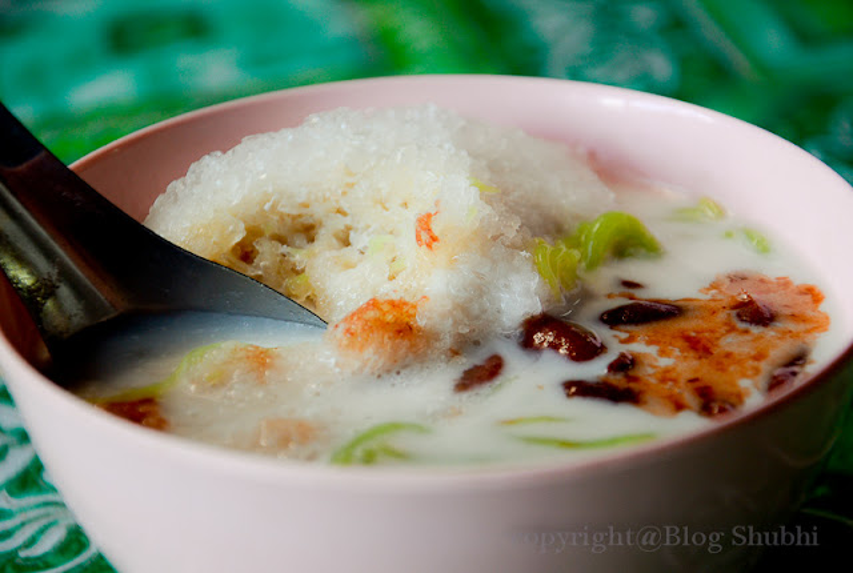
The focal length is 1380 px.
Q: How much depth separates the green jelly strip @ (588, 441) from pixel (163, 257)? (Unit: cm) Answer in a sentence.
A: The offset in depth of pixel (163, 257) relative to the green jelly strip @ (588, 441) is 4.7 cm.
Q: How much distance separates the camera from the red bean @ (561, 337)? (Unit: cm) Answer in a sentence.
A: From the viewpoint of this photo, the red bean @ (561, 337) is 23.6 cm away.
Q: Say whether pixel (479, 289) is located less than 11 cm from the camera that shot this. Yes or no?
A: no
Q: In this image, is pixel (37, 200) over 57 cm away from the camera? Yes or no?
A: no
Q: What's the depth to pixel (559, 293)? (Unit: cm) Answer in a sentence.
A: The z-distance from the camera to pixel (559, 293) is 25.2 cm.
